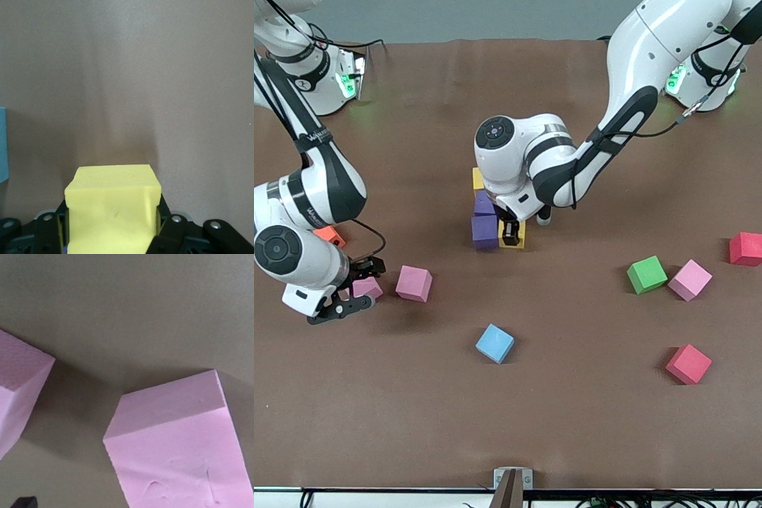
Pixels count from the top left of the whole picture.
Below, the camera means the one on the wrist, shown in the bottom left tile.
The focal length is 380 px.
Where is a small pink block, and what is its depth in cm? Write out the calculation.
Position in the image: (179, 465)
Edges: (116, 474), (237, 439)
Apparent size = √((237 - 116)² + (474 - 439)²) = 126 px
Physical size ≈ 6.2 cm
Depth = focal length · physical size / apparent size = 380 · 6.2 / 126 = 18.7 cm
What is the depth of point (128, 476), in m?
0.187
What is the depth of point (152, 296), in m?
0.220
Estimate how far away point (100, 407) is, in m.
0.241
